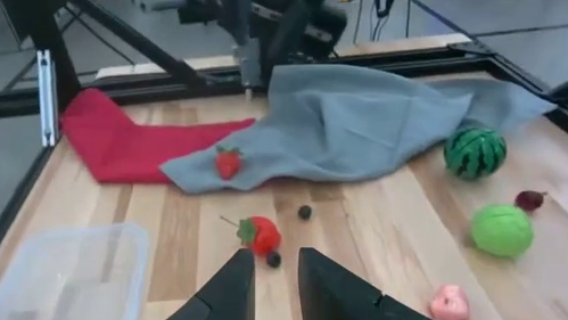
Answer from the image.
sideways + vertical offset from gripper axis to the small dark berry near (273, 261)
right: 0.020 m, then down: 0.129 m
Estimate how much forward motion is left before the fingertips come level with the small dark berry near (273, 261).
0.222 m
